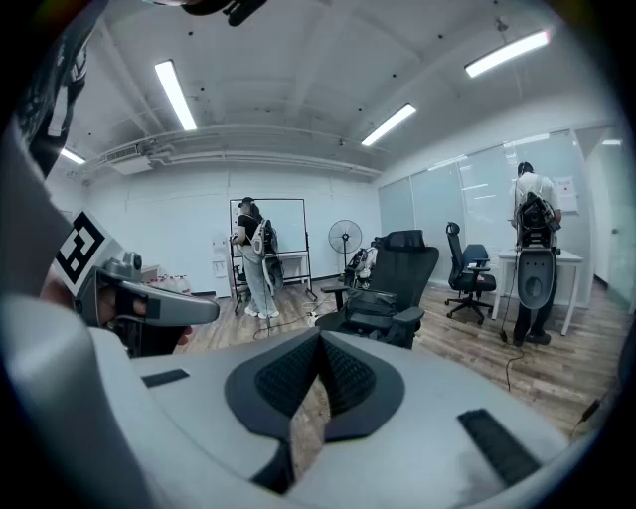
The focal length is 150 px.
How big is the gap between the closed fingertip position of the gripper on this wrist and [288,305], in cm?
239.7

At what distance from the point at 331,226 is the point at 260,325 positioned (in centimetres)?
275.7

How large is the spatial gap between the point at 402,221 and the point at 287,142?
10.920 ft

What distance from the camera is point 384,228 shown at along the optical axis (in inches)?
156.08

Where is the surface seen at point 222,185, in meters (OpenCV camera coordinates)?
(-2.130, -1.379, 2.847)

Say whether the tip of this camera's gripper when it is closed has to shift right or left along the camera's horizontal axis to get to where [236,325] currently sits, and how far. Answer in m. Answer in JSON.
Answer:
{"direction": "left", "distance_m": 1.067}

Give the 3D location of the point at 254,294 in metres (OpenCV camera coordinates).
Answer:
(-0.851, 0.635, 1.875)

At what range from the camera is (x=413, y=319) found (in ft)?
1.792

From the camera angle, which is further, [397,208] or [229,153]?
[397,208]

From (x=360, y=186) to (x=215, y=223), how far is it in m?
3.875

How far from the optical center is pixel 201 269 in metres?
2.646

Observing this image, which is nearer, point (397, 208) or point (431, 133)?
point (431, 133)

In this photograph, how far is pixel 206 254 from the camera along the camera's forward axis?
2699 mm

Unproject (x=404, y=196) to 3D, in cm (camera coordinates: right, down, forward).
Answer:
(210.2, -124.4, 323.2)

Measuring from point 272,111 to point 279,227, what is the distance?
2623 mm

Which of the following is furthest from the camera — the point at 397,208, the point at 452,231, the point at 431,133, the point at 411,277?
the point at 397,208

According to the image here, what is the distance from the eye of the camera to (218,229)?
2806mm

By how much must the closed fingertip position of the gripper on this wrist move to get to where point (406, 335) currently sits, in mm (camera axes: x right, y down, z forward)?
(459, 395, 526)

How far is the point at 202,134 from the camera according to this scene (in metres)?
2.190

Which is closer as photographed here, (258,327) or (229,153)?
(258,327)

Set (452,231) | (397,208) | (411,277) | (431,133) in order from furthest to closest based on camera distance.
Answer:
(397,208)
(431,133)
(452,231)
(411,277)

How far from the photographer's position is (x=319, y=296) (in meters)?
2.604

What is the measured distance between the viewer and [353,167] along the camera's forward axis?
3.418 metres

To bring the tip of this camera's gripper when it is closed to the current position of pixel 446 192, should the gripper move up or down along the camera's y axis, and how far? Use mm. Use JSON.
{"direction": "up", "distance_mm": 1123}

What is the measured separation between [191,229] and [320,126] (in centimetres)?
382.8

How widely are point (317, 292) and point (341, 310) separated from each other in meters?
1.991

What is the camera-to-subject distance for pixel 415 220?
301.4 cm
